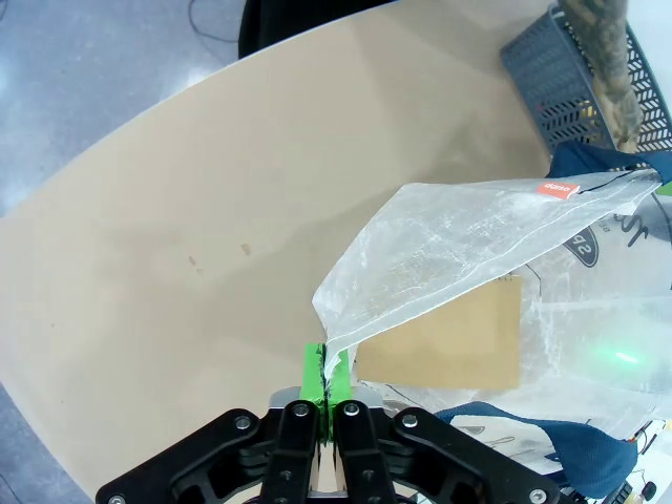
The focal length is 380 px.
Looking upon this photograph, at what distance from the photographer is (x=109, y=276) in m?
0.360

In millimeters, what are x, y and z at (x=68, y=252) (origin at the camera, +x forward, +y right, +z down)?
(347, -281, -8)

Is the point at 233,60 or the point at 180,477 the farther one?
the point at 233,60

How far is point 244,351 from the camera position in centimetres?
39.8

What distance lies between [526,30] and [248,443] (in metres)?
0.476

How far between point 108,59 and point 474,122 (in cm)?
123.7

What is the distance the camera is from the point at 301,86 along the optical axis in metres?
0.391

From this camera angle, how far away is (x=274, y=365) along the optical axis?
406 mm

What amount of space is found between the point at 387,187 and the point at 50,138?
1.210 meters

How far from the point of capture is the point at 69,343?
34.8 centimetres

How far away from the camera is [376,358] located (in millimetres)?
366

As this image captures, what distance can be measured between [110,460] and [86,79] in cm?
122.9

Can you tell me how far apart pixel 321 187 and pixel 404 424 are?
33.7 cm

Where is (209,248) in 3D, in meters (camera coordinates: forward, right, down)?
(0.386, -0.124, -0.012)

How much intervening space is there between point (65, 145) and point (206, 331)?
1.080 meters

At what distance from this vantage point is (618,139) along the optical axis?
32.5 cm

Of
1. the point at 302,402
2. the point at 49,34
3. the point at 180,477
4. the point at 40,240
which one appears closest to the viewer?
the point at 180,477

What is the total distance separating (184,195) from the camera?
37.7 centimetres

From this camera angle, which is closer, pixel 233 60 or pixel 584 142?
pixel 584 142

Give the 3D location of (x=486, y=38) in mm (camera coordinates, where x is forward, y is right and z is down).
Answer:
(431, 219, -305)

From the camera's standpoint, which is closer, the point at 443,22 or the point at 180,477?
the point at 180,477

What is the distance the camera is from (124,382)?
365 millimetres

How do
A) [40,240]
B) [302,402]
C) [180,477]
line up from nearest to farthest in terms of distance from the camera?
[180,477] → [302,402] → [40,240]
